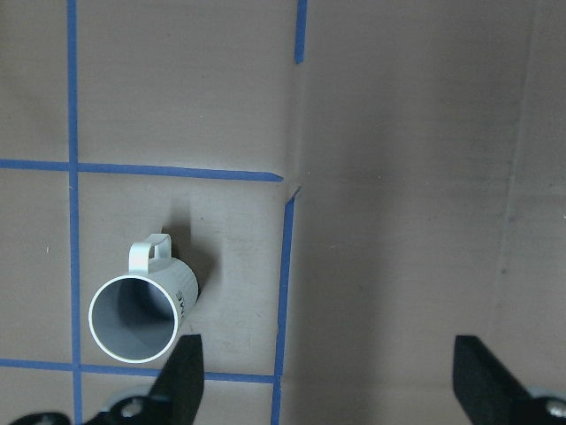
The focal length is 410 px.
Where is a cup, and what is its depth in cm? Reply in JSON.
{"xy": [138, 310], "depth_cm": 46.0}
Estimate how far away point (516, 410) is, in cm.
9.8
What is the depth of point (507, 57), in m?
0.436
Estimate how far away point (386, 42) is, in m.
0.434
